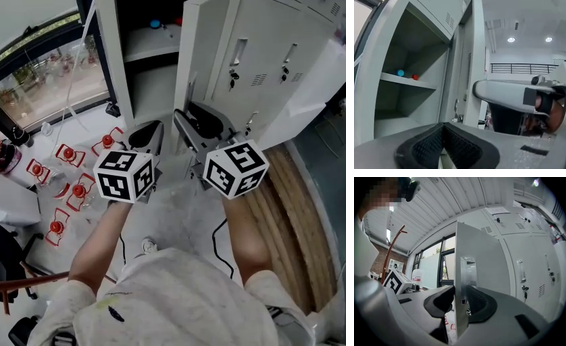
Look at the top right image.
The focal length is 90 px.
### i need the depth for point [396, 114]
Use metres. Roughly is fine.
0.43 metres or so.

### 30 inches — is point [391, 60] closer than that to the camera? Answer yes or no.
yes

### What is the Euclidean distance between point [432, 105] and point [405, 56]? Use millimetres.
roughly 439 millimetres

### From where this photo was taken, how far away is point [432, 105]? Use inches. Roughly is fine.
15 inches.

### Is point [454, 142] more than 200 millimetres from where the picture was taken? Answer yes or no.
no

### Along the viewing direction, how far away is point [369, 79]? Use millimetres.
Close to 107 millimetres.

